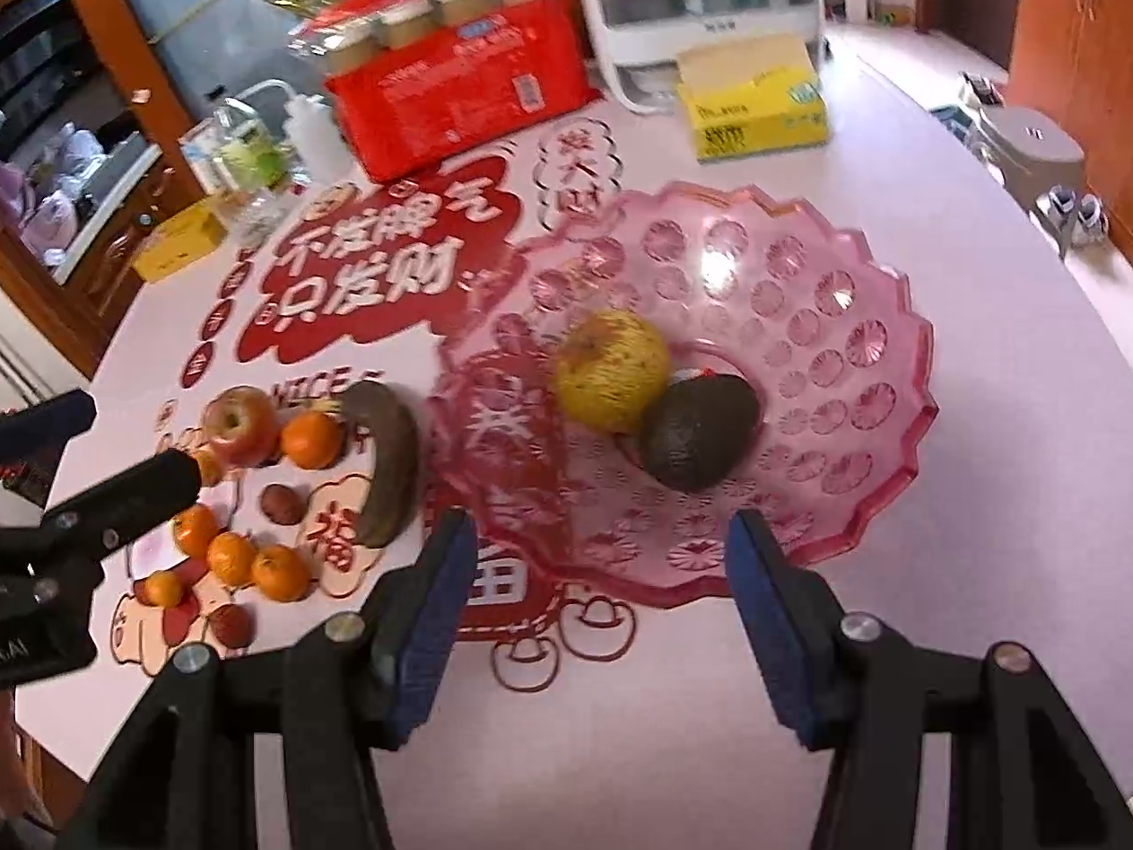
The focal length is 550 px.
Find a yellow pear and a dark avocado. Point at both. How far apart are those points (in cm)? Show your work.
Yellow pear: pixel (613, 370), depth: about 29.0 cm
Dark avocado: pixel (698, 430), depth: about 26.8 cm
Gap in the image plane: about 5.1 cm
Depth gap = 29.0 - 26.8 = 2.2 cm
Straight-line distance = sqrt(gap in the image plane^2 + depth gap^2) = sqrt(5.1^2 + 2.2^2) = 5.6 cm
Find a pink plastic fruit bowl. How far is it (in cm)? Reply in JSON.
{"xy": [850, 334], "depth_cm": 29.4}
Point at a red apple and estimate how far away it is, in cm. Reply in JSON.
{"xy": [240, 424], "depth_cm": 34.9}
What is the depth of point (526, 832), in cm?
20.5
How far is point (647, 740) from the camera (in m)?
0.227
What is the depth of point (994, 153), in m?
0.986
